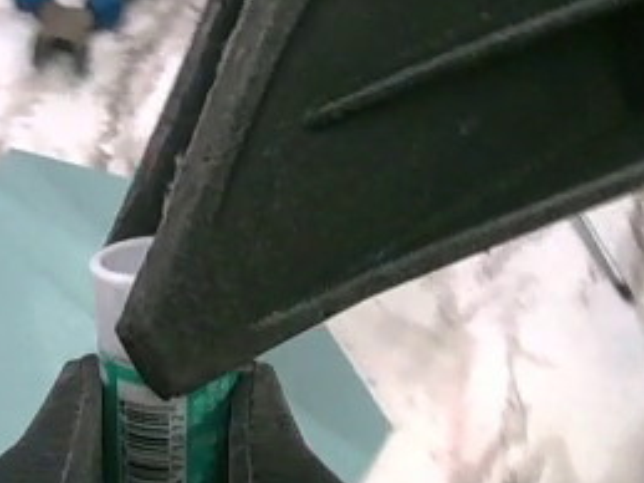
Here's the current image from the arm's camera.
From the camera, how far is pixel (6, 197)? The depth is 44.1cm.
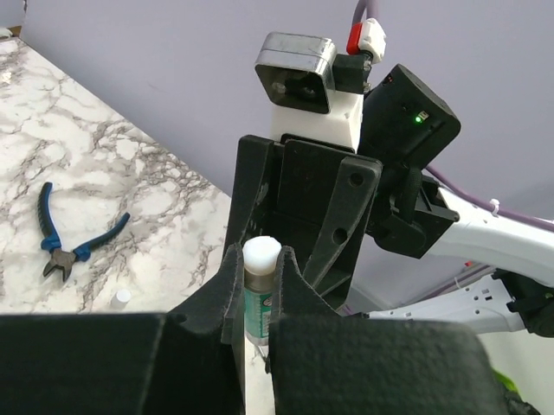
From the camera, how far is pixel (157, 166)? The depth is 65.7cm.
